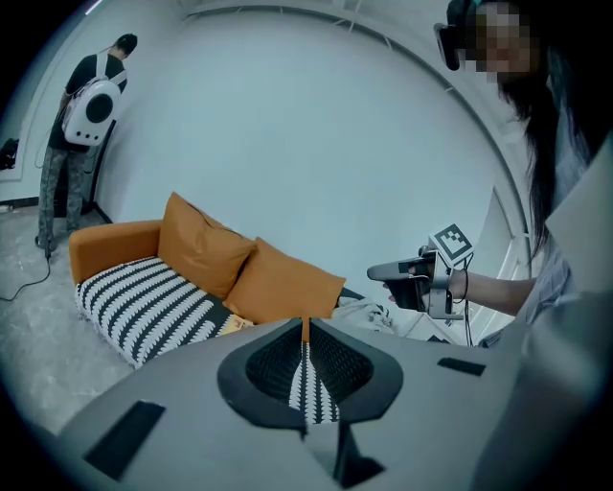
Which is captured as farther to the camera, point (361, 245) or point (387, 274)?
point (361, 245)

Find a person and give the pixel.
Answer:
[84, 73]

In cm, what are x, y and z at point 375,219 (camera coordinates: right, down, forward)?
(40.0, -17.7, 78.7)

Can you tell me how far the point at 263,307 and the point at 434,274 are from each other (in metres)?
0.620

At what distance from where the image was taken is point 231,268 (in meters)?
0.590

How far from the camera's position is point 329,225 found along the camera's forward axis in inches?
31.31

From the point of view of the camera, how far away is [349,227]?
2.616 feet

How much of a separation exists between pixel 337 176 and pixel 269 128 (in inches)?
19.20

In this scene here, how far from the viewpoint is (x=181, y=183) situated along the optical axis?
73.4cm

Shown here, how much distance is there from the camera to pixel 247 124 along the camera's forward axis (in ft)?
2.227

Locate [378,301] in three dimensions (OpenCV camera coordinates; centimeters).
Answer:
(48.7, 34.9, 89.9)

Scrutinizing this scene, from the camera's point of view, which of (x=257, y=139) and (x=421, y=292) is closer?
(x=421, y=292)

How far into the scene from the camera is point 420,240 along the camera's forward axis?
0.818 metres

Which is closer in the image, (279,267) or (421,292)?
(421,292)

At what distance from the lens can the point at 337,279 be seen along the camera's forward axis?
79.1cm

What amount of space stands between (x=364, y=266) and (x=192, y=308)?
90.4 centimetres

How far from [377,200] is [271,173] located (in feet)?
2.028

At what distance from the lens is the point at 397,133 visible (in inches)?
26.23
